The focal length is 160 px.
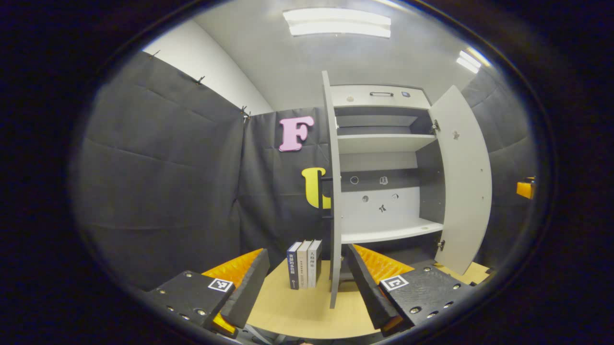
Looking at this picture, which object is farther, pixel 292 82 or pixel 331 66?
pixel 292 82

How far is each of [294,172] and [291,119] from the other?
0.521 metres

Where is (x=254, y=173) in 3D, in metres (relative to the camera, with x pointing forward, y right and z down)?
(1.135, -0.389, -0.011)

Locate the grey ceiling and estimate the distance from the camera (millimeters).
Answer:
(297,62), 1583 millimeters

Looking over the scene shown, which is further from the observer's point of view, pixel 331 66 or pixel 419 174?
pixel 331 66

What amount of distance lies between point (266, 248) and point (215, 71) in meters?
2.055

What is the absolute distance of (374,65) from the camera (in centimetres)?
131.4

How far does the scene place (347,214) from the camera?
2.717ft

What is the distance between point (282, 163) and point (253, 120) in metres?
0.550

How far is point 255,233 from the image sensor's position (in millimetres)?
1076

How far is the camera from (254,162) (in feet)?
3.767

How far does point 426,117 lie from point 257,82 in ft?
7.905

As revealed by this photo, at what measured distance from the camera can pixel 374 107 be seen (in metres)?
0.587

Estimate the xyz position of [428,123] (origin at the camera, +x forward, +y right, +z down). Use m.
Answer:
(0.571, 0.647, -0.302)

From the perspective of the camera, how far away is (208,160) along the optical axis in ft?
2.770

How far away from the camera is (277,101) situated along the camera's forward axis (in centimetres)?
258.6

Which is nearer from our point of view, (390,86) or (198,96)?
(390,86)

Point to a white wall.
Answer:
(206, 60)

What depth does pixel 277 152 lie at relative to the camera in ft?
3.814

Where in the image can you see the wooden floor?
(297, 306)
